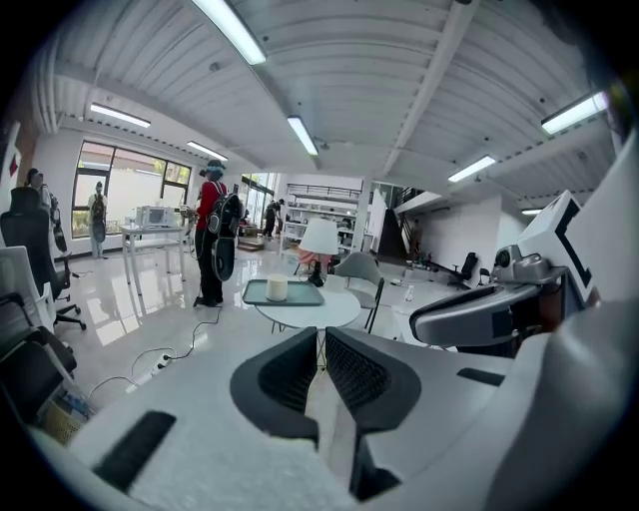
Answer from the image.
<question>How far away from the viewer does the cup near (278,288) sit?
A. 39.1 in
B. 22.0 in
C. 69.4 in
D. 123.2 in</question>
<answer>B</answer>
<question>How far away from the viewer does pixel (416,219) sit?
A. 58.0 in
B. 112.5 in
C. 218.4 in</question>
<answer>C</answer>
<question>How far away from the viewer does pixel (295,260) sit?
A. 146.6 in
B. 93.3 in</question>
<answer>A</answer>
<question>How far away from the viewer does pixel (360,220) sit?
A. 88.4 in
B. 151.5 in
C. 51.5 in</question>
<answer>B</answer>
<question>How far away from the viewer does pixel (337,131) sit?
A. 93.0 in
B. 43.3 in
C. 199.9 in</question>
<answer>A</answer>
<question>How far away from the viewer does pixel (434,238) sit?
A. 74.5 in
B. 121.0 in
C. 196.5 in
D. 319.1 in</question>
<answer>C</answer>
